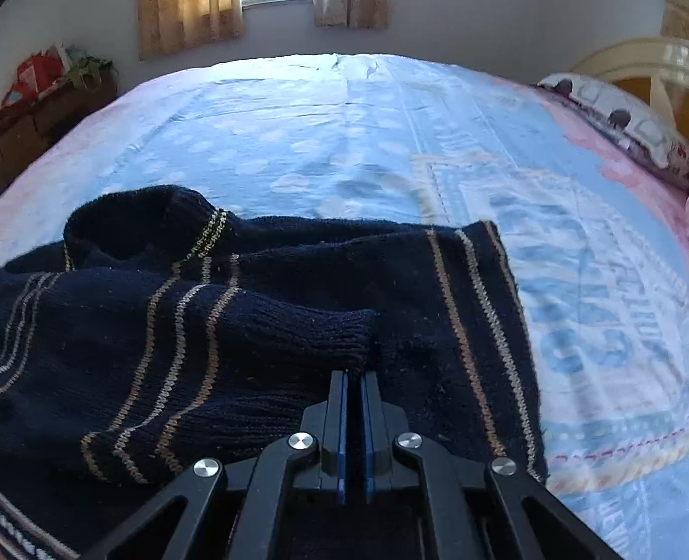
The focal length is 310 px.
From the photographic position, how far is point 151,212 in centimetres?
16.6

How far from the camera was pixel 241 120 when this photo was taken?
356mm

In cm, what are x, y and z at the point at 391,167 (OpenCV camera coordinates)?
(4.1, -10.0, 25.6)

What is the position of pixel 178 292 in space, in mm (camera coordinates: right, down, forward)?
(-83, 5, 136)

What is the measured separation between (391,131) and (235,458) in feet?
1.107

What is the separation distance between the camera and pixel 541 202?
24.0 centimetres

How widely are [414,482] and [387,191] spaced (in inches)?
8.08

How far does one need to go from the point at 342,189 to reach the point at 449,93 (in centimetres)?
41.6

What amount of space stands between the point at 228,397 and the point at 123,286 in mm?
89

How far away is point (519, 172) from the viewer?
27.4 cm

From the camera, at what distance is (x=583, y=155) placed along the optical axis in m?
0.363

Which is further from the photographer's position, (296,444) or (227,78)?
(227,78)

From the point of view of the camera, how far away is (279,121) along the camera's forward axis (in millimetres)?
341

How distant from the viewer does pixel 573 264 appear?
19.1 cm

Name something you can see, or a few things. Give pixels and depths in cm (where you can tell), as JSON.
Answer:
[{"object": "cream headboard", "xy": [670, 67]}, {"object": "bed sheet", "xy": [346, 147], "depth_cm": 28.3}, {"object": "pillow", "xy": [635, 122]}, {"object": "navy knit sweater", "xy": [123, 332], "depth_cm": 12.6}]

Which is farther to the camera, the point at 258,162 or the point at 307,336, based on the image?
the point at 258,162

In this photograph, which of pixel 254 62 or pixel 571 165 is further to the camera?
pixel 254 62

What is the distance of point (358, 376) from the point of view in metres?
0.114
